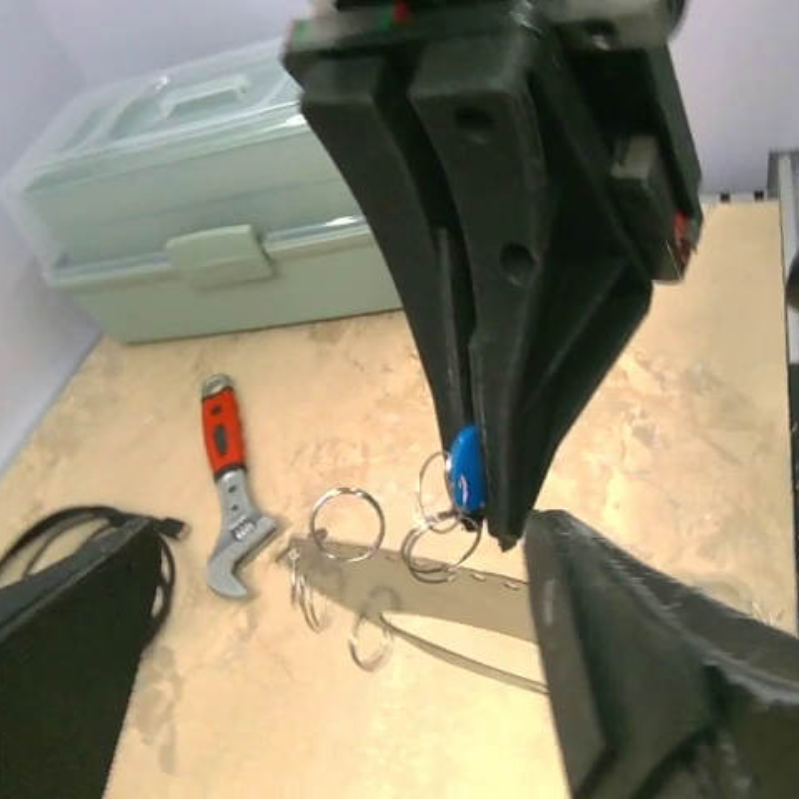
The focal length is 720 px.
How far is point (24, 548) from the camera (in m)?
0.637
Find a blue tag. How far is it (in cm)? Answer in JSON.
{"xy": [465, 453], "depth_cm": 17.9}
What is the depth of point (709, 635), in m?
0.087
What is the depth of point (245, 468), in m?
0.615
